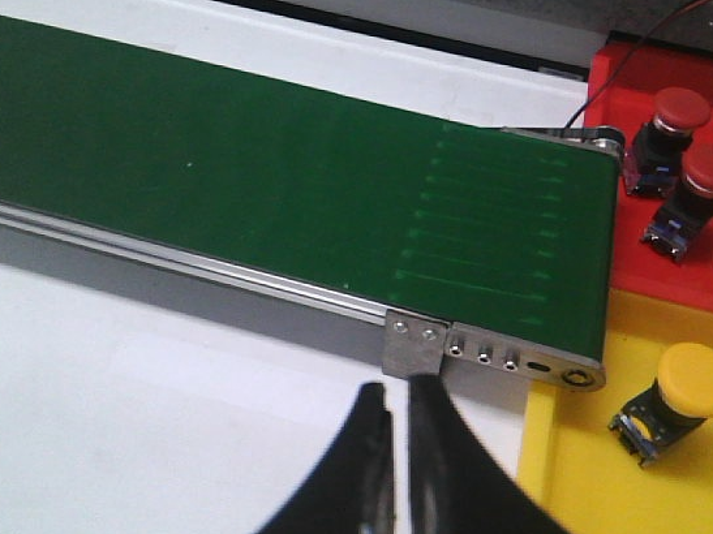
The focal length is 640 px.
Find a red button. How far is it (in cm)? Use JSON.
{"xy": [682, 108], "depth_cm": 42.2}
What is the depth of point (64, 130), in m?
0.390
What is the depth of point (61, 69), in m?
0.424
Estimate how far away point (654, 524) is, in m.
0.338
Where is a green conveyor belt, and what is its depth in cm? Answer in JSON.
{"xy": [451, 222], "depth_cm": 36.5}
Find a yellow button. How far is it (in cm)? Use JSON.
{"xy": [698, 379], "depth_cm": 30.4}
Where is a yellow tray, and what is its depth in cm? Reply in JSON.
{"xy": [708, 515], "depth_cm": 34.2}
